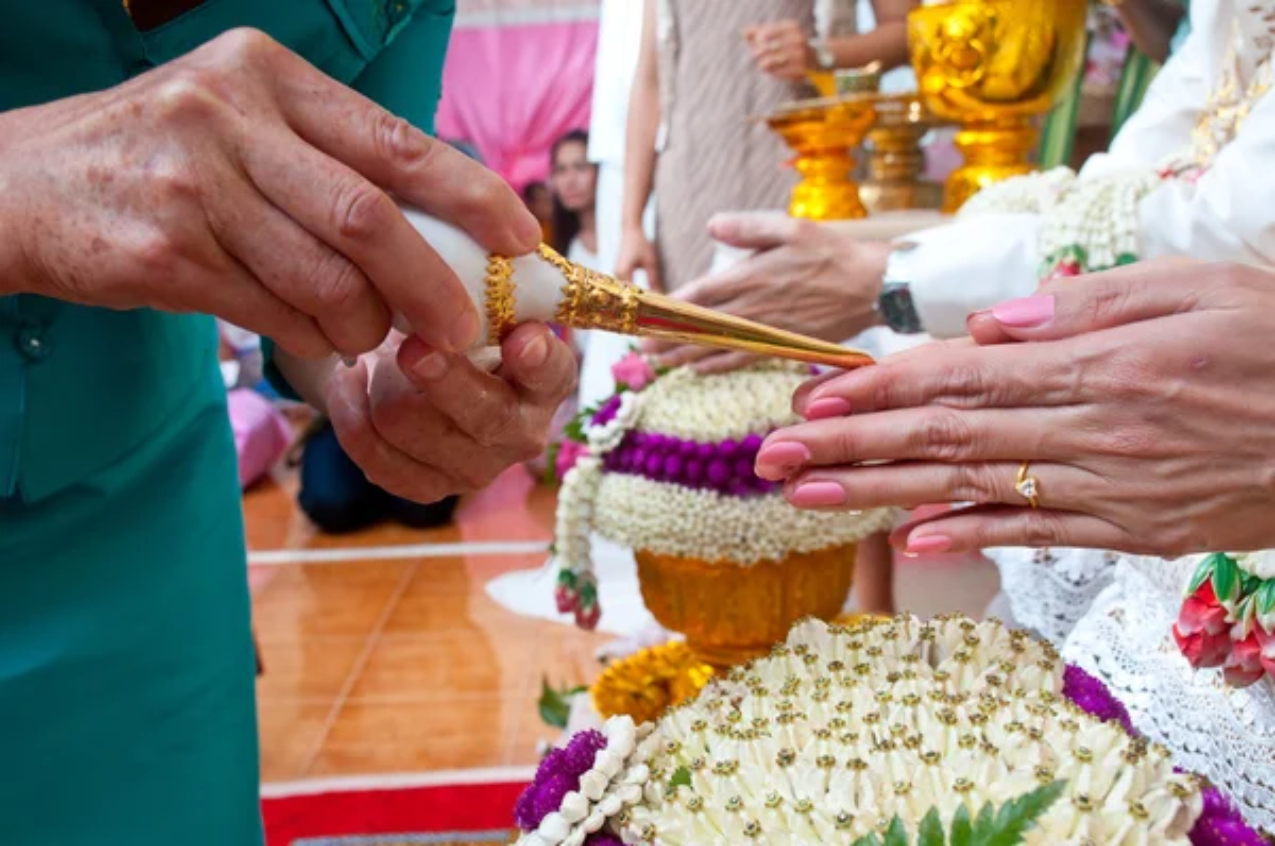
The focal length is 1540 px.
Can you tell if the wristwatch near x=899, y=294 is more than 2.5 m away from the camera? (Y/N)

N.

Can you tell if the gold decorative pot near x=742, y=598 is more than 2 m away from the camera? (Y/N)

N.

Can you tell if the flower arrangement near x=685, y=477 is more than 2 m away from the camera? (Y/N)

N.

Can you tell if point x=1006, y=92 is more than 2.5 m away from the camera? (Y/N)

N.

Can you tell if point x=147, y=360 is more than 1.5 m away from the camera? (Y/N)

N.

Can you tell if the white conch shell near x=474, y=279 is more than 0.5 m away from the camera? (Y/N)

Y.

